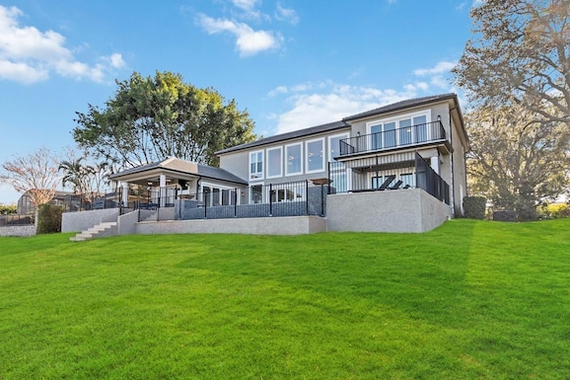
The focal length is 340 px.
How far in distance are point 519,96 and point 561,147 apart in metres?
8.97

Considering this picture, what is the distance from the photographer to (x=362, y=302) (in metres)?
5.64

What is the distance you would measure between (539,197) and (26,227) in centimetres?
3930

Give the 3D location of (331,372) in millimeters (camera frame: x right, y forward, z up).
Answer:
(502, 3763, -1975)

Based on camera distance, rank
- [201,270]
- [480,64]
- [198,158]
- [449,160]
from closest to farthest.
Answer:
1. [201,270]
2. [449,160]
3. [480,64]
4. [198,158]

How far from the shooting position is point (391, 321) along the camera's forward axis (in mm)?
4971

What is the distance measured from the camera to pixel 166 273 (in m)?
8.05

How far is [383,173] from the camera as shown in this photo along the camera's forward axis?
66.6 feet

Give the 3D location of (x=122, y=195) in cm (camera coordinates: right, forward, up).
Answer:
(-1209, 2506, -44)

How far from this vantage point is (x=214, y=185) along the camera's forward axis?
2526 cm

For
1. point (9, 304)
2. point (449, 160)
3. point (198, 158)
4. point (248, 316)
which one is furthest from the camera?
point (198, 158)

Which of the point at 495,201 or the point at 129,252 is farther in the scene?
the point at 495,201

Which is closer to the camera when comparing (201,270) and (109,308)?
(109,308)

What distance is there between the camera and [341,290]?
247 inches

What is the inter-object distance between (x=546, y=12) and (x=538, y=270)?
1930cm

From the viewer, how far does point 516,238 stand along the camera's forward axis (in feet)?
37.8

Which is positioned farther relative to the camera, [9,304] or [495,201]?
[495,201]

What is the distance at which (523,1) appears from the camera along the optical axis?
2030cm

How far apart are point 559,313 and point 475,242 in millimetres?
5436

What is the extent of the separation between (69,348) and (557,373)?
574 cm

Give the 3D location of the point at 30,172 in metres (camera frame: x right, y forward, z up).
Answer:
(-24.10, 31.48, 1.68)

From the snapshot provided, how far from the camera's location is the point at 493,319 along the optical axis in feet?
16.5

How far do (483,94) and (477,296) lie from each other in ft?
69.9
